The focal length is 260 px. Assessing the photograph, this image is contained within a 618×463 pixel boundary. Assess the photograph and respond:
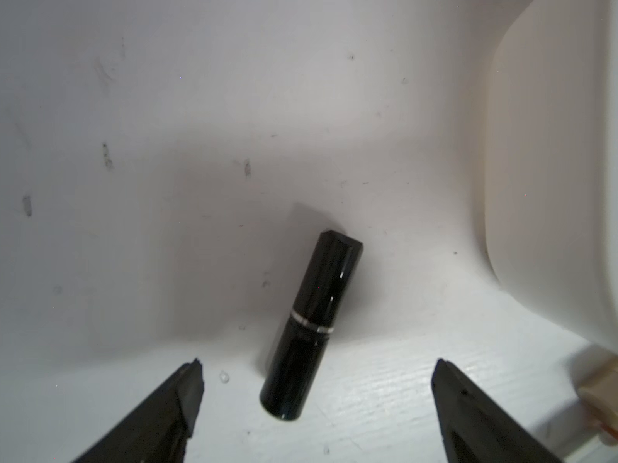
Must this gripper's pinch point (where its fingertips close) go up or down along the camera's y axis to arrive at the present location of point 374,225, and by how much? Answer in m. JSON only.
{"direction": "up", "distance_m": 0.051}

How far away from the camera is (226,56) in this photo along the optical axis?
12.4cm

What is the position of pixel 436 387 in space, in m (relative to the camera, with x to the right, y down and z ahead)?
(0.046, 0.053, 0.094)

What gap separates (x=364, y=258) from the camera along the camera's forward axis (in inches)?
5.01

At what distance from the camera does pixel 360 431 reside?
0.13 metres

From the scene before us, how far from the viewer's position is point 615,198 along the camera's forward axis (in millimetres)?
66

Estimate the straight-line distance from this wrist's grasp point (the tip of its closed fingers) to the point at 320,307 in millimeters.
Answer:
24

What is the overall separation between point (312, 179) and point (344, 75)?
0.164 ft

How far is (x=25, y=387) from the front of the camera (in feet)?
0.41

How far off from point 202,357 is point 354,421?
80 mm

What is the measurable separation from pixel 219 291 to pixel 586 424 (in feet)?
0.66

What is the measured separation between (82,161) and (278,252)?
9.8 centimetres

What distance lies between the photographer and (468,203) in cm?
12.8

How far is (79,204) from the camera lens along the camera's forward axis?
0.403ft

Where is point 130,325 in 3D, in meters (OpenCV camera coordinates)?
(-0.083, 0.041, 0.125)

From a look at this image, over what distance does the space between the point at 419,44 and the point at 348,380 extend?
15.9cm

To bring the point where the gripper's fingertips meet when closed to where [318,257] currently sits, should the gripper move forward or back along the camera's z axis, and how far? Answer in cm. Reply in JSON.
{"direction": "forward", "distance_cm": 1.8}

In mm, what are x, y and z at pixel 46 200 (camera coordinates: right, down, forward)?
(-119, -14, 122)

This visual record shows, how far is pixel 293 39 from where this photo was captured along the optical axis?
12.4cm

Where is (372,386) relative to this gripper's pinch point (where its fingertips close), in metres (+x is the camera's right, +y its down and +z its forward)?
(0.028, 0.023, 0.033)

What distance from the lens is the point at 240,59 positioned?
0.406ft

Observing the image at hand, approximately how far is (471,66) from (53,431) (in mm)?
256
